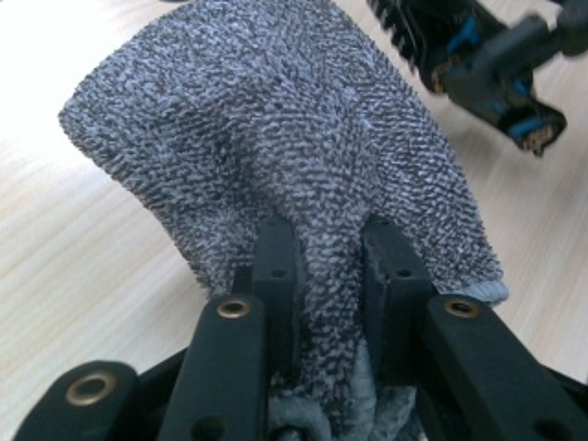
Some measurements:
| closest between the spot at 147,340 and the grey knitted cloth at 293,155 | The grey knitted cloth at 293,155. |
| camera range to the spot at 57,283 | 20.1 centimeters. |
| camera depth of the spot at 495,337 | 6.3 centimeters. |
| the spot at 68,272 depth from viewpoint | 20.5 centimeters. |
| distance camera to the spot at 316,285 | 8.9 centimeters. |
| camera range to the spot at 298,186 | 9.4 centimeters. |
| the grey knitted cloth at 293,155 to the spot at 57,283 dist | 16.8 centimeters. |
